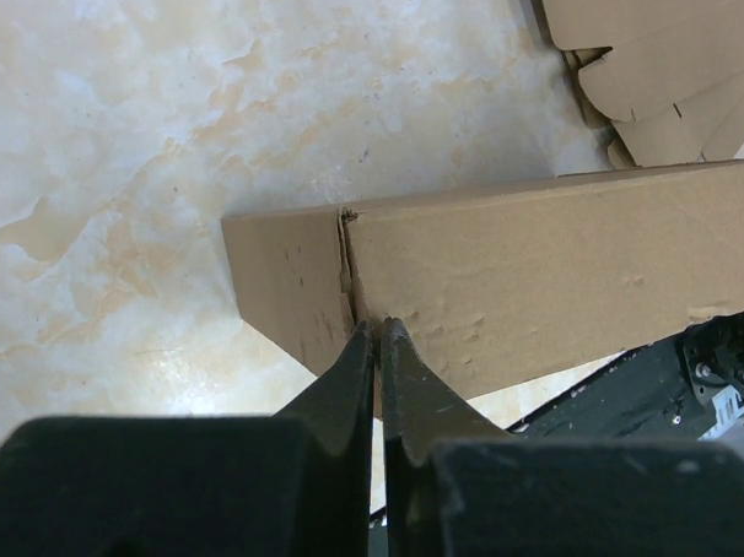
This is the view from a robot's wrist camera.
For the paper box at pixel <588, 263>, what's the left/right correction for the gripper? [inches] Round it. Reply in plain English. The left/right gap between the gripper fingers and the paper box at pixel <588, 263> measures 3 in right.
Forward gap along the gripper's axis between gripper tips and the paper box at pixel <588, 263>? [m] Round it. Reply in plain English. Depth-wise, along the approach, the paper box at pixel <588, 263> lies in front of the fingers by 0.04 m.
